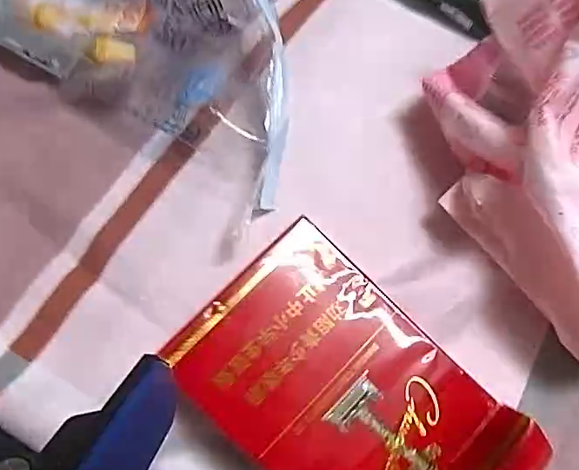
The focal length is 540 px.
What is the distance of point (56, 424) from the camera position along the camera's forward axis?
5.57 inches

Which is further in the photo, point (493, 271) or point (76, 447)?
point (493, 271)

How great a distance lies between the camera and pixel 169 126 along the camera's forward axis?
0.617ft

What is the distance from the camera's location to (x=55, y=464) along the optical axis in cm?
7.8

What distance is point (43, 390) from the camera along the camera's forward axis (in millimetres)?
148

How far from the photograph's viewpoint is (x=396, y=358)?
135 millimetres

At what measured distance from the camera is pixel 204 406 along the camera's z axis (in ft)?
0.420

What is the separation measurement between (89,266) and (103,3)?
0.105 metres

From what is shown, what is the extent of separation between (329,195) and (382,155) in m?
0.025

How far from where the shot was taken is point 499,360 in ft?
0.528

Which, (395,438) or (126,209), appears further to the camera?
(126,209)

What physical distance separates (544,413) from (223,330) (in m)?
0.107

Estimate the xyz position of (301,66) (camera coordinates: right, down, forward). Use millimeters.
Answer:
(3, -65, 200)

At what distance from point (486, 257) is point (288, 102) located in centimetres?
9.0

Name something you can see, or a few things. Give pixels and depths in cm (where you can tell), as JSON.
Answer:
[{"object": "pink bag", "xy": [574, 132], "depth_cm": 14.6}, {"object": "red carton", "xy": [355, 412], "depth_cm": 13.0}, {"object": "clear blue bag", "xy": [129, 19]}]

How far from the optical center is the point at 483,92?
17.4 centimetres

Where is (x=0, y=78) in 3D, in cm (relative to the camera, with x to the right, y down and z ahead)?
(-12.3, -6.2, 19.3)

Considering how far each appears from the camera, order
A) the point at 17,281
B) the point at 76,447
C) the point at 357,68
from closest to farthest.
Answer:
the point at 76,447 < the point at 17,281 < the point at 357,68
